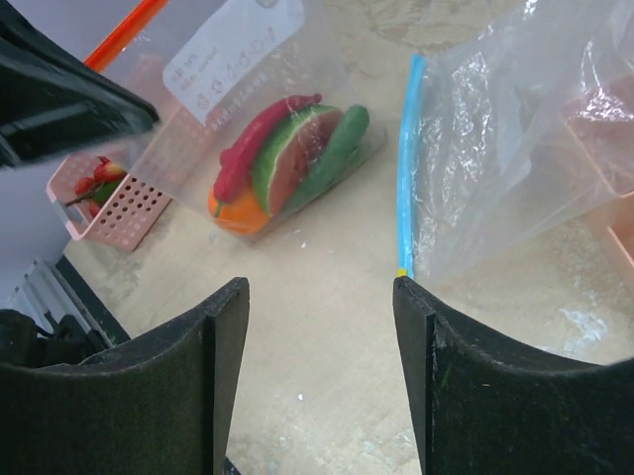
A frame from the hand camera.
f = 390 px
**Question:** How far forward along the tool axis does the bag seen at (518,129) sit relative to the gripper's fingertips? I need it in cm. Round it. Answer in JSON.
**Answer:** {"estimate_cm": 18}

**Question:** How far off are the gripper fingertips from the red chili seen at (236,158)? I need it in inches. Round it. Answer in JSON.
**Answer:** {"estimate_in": 11}

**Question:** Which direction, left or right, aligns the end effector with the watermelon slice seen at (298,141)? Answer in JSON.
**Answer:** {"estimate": "left"}

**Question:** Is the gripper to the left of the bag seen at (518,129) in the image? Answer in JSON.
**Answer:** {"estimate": true}

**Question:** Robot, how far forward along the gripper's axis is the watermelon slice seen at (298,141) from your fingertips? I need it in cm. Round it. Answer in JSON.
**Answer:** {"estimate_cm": 25}

